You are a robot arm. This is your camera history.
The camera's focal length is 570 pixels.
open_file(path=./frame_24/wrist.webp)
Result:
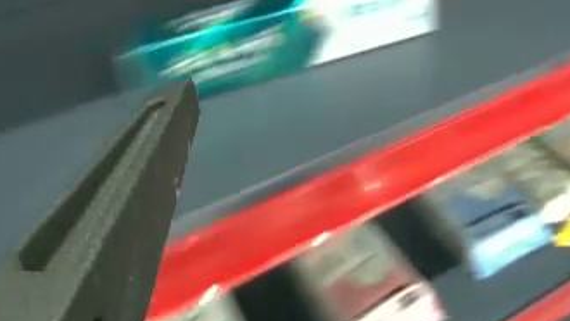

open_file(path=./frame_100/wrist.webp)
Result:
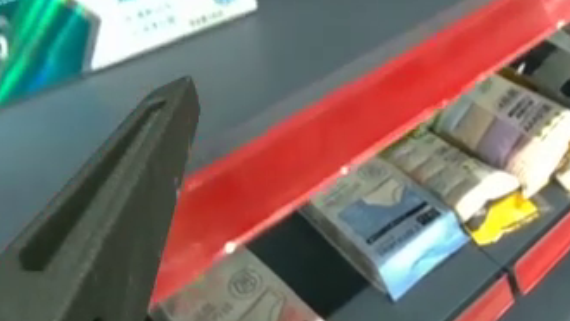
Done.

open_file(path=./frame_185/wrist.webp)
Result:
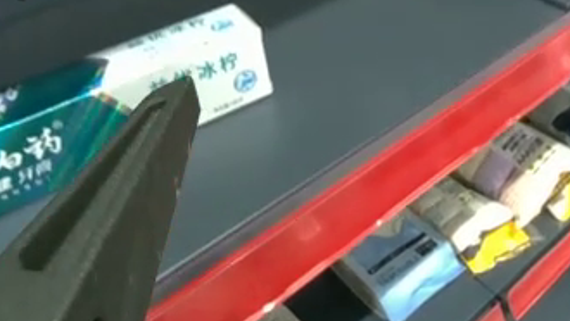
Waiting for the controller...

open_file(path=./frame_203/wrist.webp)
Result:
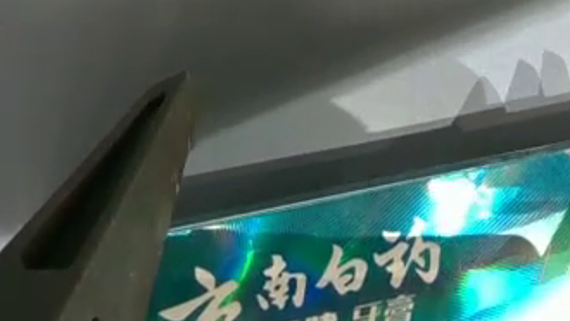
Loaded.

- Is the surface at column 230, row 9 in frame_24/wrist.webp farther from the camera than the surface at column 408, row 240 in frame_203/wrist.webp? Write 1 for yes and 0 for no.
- 1
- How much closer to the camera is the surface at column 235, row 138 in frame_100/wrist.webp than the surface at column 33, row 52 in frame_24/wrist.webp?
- 25.8 cm.
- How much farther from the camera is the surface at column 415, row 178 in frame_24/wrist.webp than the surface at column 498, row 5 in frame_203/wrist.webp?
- 20.9 cm.
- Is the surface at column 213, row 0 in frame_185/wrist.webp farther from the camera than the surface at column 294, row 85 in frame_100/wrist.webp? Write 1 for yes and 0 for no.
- 1
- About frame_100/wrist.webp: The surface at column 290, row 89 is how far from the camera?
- 27.5 cm.
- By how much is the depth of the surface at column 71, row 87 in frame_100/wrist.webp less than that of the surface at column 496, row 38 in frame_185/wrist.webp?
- 7.3 cm.
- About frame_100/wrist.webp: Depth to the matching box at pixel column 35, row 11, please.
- 28.4 cm.
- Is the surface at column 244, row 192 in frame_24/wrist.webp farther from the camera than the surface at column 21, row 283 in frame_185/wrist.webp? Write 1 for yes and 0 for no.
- 1
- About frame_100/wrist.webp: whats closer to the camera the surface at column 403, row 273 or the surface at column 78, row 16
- The surface at column 78, row 16.
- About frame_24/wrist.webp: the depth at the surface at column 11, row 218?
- 38.0 cm.
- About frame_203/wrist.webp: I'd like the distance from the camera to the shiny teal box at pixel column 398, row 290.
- 14.3 cm.
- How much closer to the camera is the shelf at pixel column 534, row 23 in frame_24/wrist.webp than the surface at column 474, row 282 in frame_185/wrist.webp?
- 30.7 cm.
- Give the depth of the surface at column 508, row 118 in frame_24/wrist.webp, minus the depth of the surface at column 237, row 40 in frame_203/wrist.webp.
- 21.1 cm.
